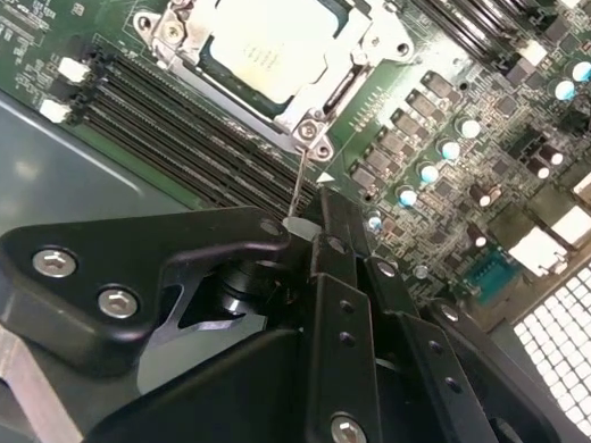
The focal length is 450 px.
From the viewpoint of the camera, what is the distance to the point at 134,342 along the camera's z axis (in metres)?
0.067

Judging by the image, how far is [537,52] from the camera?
0.583 feet

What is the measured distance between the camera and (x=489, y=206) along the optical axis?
0.739 feet

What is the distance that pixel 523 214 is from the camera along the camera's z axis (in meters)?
0.213

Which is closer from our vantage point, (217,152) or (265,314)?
(265,314)

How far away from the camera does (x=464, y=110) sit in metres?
0.206

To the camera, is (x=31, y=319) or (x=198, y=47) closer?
(x=31, y=319)

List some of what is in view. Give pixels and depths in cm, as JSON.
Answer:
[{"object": "metal-framed socket", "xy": [326, 94], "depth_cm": 20.0}]

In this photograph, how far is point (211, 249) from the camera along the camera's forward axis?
95 millimetres

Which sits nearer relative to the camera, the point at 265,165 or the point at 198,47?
the point at 198,47

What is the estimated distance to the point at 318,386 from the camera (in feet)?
0.222

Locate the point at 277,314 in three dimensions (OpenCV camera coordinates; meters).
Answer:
(-0.004, 0.024, 0.113)

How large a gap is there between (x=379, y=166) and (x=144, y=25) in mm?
120

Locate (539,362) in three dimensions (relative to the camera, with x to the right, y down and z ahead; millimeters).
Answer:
(105, 61, 189)

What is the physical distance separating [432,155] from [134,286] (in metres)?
0.173

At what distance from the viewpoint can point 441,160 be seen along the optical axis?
21.6 centimetres

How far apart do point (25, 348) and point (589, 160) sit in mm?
230

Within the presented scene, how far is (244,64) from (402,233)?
0.114 m
